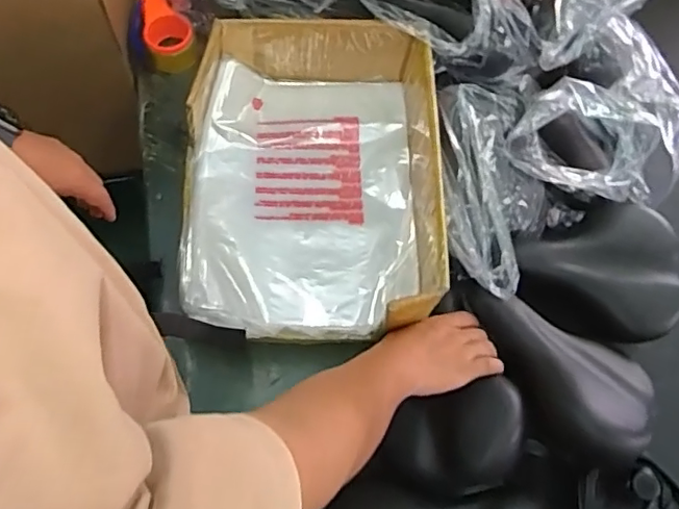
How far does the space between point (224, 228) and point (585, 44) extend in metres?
0.594

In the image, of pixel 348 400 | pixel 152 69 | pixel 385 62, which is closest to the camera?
pixel 348 400

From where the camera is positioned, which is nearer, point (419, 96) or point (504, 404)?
point (504, 404)

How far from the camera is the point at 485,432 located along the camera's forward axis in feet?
2.327

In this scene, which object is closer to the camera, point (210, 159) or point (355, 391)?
point (355, 391)

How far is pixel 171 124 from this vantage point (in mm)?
938

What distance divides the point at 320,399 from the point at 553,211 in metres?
0.581

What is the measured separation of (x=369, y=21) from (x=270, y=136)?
0.221m

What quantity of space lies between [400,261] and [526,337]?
0.186m

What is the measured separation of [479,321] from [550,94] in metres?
0.315

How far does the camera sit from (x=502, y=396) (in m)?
0.720

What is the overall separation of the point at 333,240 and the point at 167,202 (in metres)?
0.278

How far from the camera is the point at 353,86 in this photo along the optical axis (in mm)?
905

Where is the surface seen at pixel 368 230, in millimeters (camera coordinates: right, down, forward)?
(39, -37, 829)

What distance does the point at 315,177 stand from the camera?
853 millimetres

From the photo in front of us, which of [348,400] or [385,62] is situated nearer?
[348,400]

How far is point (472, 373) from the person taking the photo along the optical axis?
0.710 m

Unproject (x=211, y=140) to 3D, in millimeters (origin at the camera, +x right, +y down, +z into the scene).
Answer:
(-187, -169, 838)

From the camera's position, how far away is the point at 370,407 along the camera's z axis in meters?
0.489

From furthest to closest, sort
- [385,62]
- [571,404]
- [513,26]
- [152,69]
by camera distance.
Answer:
[152,69]
[385,62]
[513,26]
[571,404]

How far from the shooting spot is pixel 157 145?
0.926 metres

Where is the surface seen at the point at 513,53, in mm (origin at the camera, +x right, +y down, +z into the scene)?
(250, -291, 825)

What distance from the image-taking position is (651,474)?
0.720 metres
